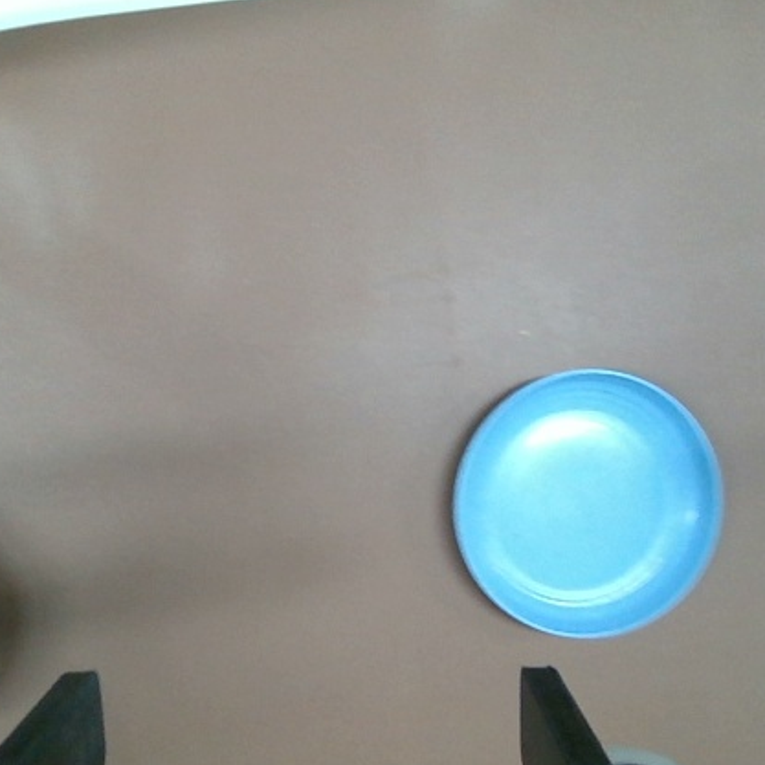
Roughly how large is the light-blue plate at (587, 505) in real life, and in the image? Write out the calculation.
Physical size: about 20.0 cm
Opposite edges: (454, 503), (721, 503)
Size in pixels = 721 - 454 = 267 px
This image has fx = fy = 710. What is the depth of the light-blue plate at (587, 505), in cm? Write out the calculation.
Depth = focal length * physical size / size in pixels = 710 * 20.0 / 267 = 53.2 cm
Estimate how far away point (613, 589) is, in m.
0.535
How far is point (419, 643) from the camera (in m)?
0.537
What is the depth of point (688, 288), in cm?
53.1
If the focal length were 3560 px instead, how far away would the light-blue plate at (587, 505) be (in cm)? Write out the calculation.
Depth = focal length * physical size / size in pixels = 3560 * 20.0 / 267 = 266.7 cm
